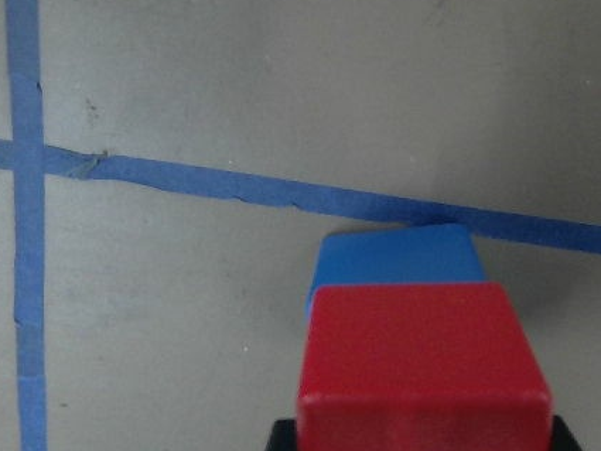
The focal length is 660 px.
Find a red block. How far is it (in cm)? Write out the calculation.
Position in the image: (426, 396)
Endpoints: (297, 419), (550, 419)
Apparent size = 550 - 297 = 253 px
True size ≈ 5.0 cm
Distance = focal length · true size / apparent size = 660 · 5.0 / 253 = 13.0 cm
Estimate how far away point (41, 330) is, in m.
0.234
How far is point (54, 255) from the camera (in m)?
0.225
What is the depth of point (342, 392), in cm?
12.9
